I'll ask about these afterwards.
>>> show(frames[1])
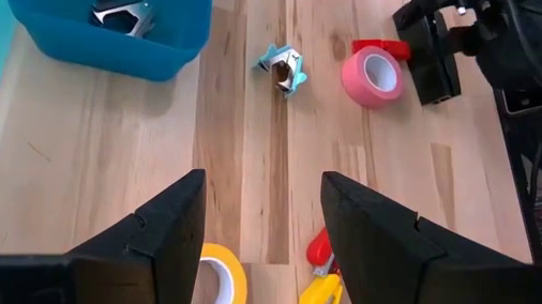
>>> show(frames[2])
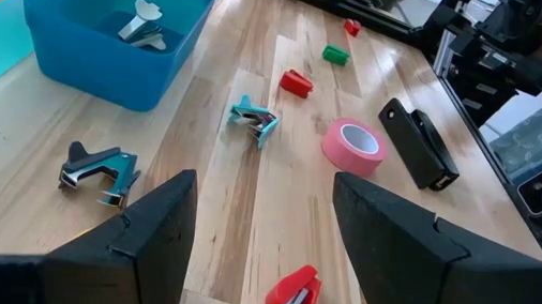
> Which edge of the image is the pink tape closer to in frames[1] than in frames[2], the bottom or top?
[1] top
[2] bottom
1
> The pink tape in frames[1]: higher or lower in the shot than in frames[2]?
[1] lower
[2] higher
2
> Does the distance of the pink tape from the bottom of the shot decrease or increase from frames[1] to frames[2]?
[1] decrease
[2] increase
1
